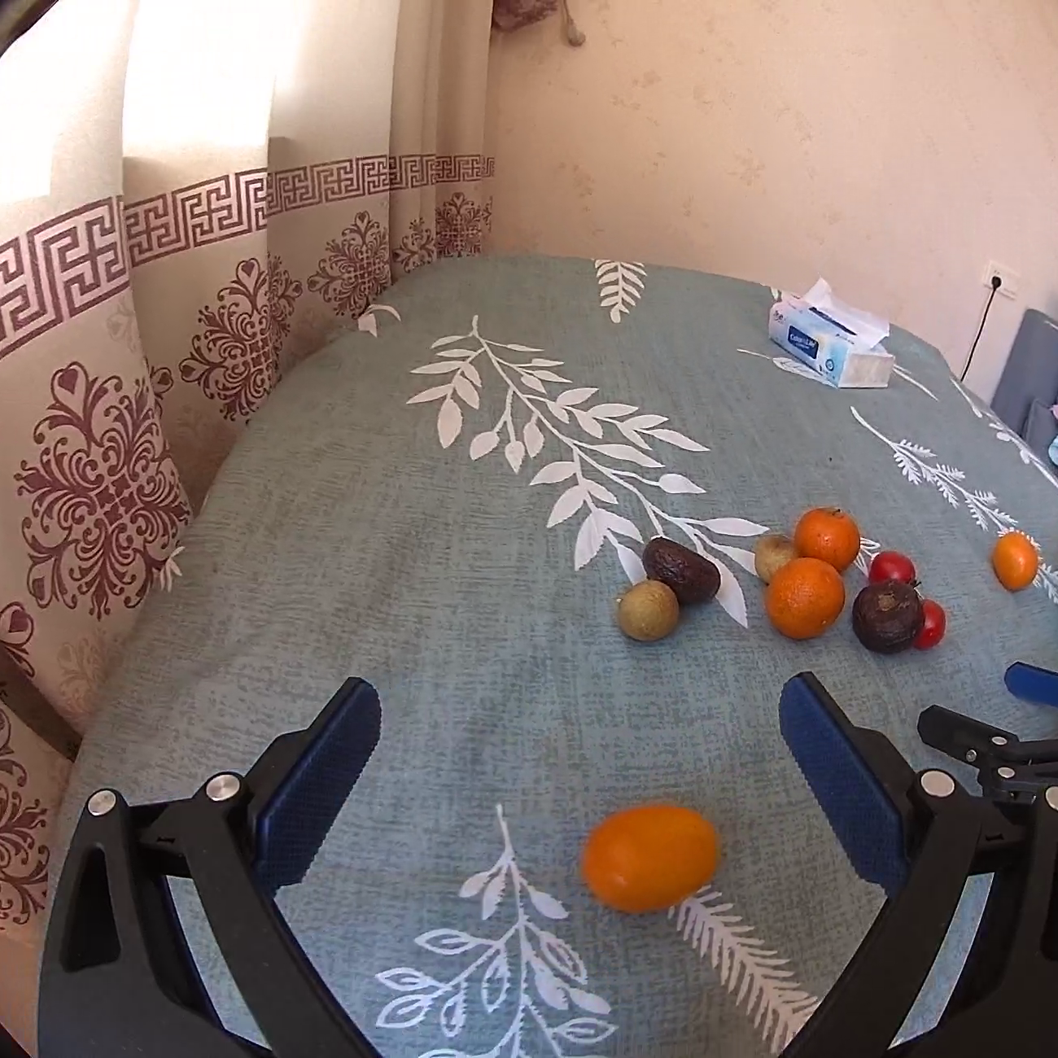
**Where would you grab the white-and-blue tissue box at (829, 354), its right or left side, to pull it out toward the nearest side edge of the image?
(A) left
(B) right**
(B) right

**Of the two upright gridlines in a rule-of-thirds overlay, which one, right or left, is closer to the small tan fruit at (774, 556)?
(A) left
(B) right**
(B) right

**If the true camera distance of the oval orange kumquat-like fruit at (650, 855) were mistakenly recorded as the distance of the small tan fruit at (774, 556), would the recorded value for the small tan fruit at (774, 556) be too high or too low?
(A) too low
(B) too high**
(A) too low

